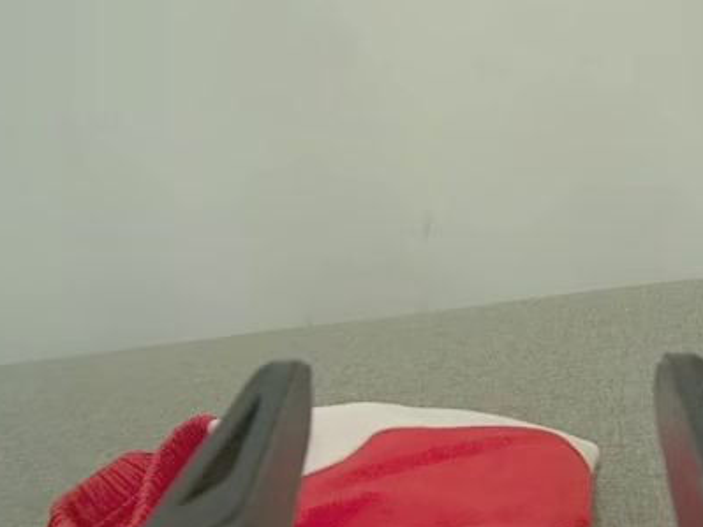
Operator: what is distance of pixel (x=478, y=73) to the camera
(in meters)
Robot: 0.641m
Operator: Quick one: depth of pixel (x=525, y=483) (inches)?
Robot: 10.6in
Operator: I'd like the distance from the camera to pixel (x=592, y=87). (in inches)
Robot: 24.4in
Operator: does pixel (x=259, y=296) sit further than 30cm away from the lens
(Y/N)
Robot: Y
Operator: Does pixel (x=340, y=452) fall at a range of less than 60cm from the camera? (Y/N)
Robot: Y
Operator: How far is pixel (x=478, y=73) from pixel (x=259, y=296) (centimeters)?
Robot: 26.3cm
